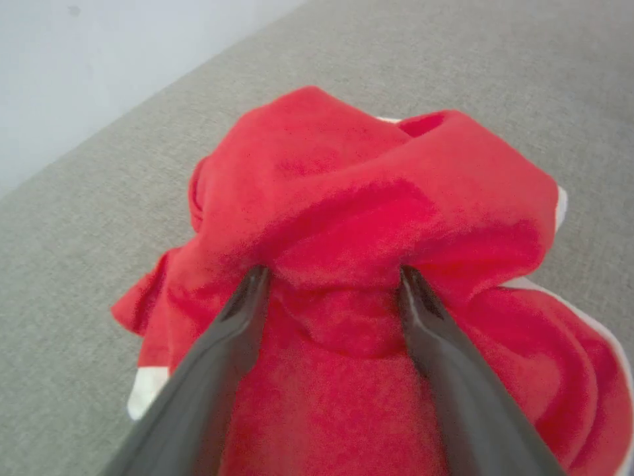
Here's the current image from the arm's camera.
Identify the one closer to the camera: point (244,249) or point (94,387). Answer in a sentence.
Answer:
Point (244,249) sits closer.
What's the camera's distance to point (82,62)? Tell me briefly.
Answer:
Around 12.8 inches.
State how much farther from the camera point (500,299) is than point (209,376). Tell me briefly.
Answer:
Around 1.4 inches deeper.
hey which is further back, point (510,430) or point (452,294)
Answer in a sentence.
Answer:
Point (452,294) is more distant.
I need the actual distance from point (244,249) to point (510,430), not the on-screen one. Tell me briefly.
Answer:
approx 3.1 inches
